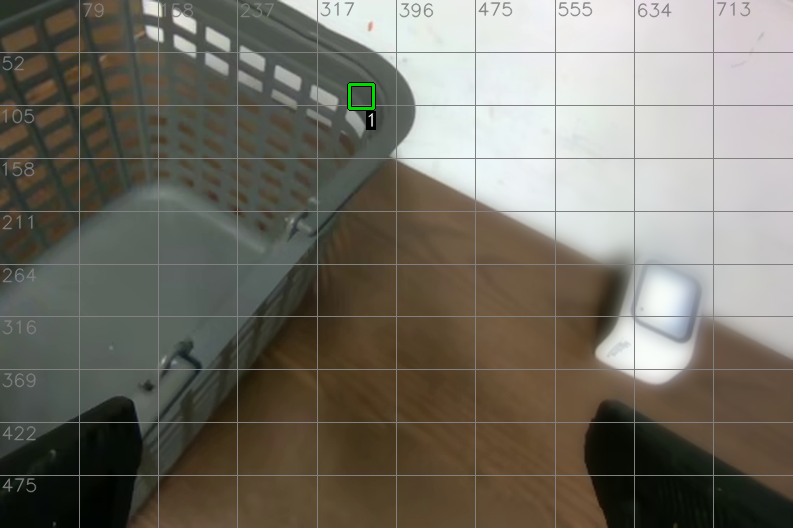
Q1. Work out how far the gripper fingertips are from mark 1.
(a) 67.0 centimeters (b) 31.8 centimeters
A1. (b)

